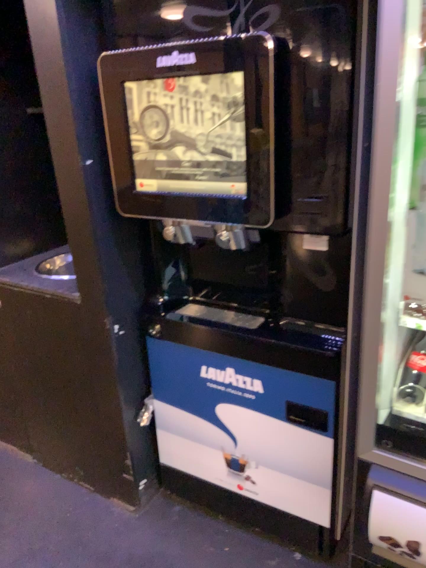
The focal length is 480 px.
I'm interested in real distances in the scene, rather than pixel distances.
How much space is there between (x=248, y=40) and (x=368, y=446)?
1.00m

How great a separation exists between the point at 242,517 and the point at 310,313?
836 millimetres

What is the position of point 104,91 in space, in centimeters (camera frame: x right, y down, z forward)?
(-28, -48, 123)

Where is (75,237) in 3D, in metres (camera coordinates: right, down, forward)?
(-0.40, -0.12, 1.40)

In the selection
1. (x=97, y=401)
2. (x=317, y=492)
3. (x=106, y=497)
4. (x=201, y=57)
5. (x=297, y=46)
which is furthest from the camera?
(x=106, y=497)

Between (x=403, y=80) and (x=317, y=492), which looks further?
(x=317, y=492)

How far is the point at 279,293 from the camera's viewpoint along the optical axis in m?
1.34

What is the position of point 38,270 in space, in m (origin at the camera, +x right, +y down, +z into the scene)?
(-0.69, -0.03, 1.88)

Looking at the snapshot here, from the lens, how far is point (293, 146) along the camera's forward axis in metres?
1.10

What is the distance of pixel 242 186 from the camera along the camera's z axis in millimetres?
1167

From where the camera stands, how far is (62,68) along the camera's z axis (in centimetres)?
123

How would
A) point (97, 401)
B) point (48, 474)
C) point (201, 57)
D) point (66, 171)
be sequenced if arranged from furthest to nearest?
point (48, 474) → point (97, 401) → point (66, 171) → point (201, 57)

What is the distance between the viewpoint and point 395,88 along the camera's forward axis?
3.00 feet

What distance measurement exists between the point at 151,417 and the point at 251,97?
3.77 feet

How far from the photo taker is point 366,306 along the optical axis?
4.02 ft

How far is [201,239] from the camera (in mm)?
1366

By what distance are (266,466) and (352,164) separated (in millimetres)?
937

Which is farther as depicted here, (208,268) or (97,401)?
(97,401)

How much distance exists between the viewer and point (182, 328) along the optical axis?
58.5 inches

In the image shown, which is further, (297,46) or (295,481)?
(295,481)

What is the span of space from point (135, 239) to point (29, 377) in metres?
0.78

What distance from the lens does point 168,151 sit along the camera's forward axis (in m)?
1.24

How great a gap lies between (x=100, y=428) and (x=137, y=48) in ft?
4.05
